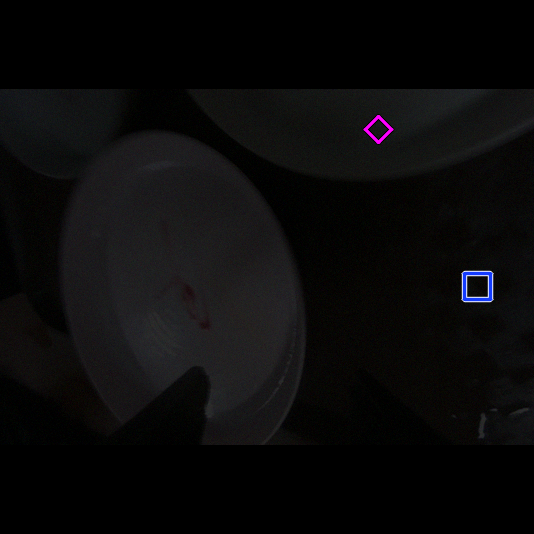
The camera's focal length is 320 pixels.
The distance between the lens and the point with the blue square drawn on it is 12.6 centimeters.
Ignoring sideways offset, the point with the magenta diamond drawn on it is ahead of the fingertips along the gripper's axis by 6.9 centimeters.
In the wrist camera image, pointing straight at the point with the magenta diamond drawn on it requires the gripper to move up.
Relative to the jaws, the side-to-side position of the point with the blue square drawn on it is 8.0 centimeters right.
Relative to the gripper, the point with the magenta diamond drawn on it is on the right.
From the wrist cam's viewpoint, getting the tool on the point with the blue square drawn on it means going up.
